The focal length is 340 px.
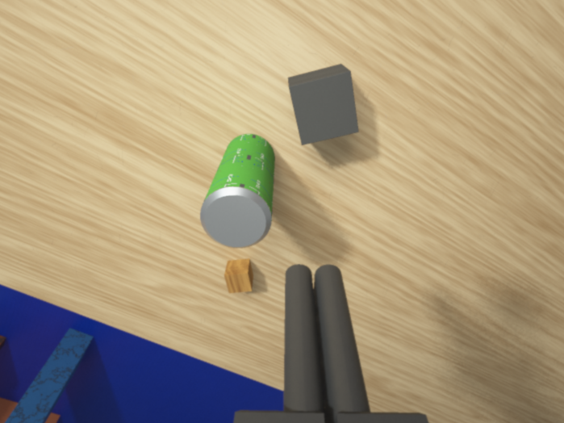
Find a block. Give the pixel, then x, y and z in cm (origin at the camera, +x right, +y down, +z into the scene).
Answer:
(323, 103), at (3.6, -9.1, 28.3)

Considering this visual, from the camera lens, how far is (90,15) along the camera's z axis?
29.6cm

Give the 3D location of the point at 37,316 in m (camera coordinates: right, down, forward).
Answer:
(-1.147, 0.491, 1.576)

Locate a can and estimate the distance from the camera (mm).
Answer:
(241, 194), 234 mm

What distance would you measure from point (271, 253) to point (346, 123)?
20.0 cm

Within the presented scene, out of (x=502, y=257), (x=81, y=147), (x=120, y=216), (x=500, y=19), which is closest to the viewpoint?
(x=500, y=19)

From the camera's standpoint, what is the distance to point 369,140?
352 millimetres

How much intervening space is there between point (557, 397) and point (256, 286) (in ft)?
1.88

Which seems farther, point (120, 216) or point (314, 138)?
point (120, 216)

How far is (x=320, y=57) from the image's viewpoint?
12.30 inches

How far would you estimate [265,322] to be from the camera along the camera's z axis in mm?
489

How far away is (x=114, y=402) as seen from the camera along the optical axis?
1924 millimetres

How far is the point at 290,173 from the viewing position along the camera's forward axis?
371 mm

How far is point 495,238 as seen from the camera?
0.41 m

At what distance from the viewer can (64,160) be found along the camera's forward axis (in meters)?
0.36

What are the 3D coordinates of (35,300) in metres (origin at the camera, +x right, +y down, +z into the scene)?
(-1.123, 0.406, 1.527)

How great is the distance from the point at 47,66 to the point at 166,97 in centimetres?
11.1

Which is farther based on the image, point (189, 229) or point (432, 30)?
point (189, 229)

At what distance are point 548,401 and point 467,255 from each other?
393 millimetres
